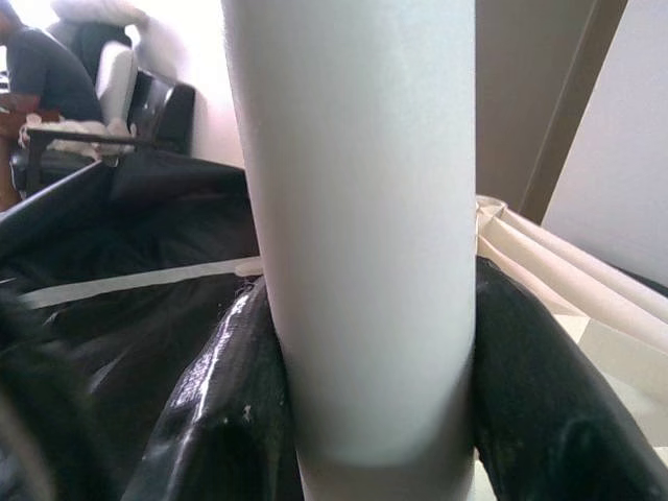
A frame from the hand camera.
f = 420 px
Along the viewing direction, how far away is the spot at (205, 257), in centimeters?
42.8
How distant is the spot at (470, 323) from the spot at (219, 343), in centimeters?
4.0
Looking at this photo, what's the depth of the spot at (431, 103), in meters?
0.056
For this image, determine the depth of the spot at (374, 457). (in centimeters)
6.8
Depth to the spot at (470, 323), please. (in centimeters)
6.6
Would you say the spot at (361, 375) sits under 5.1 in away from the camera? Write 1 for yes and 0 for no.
1
